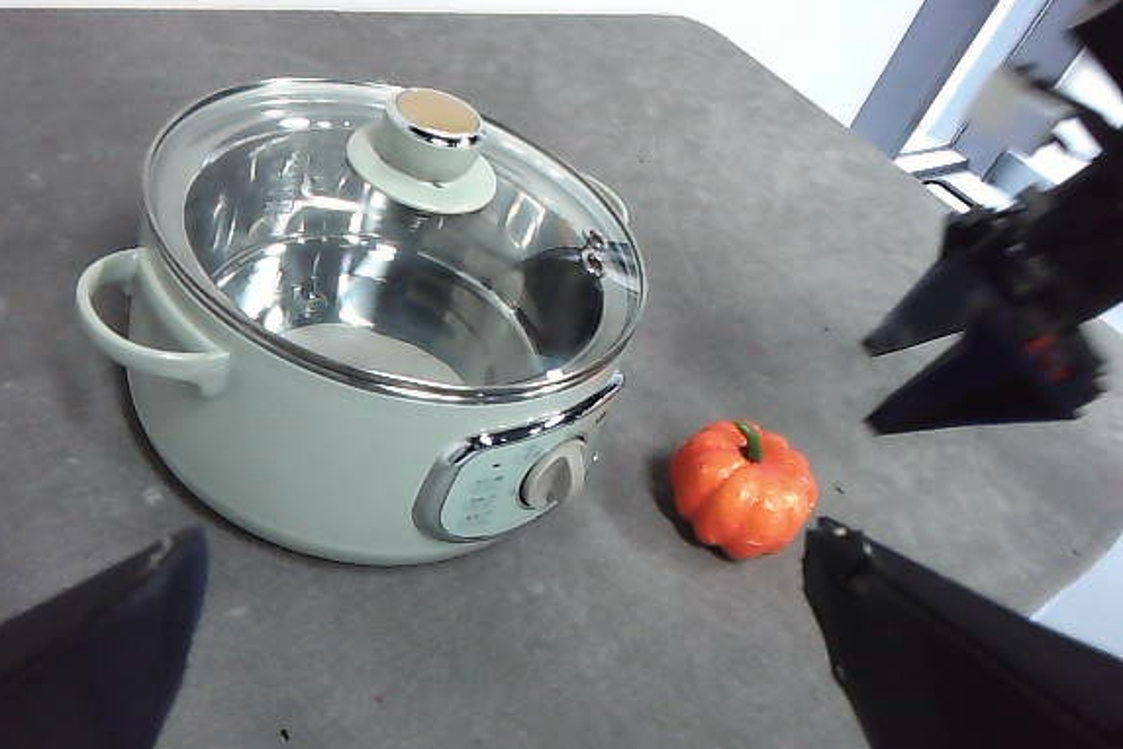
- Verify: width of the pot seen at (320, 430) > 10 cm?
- yes
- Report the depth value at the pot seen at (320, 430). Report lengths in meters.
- approx. 0.362 m
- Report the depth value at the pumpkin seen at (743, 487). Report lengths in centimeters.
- approx. 49.4 cm
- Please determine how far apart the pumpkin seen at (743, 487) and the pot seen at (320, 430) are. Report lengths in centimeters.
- approx. 24.9 cm
